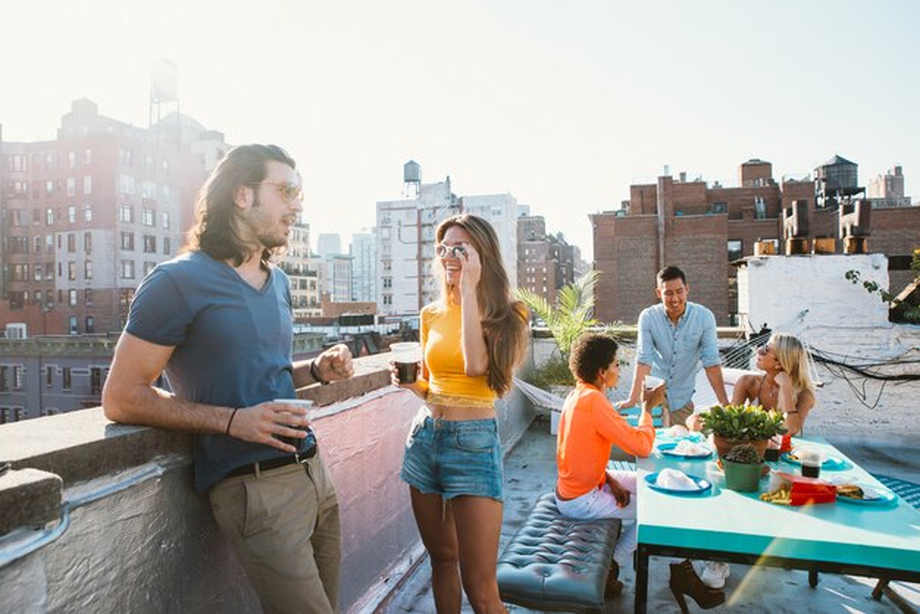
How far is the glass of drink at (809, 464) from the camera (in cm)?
288.7
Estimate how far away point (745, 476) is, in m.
2.807
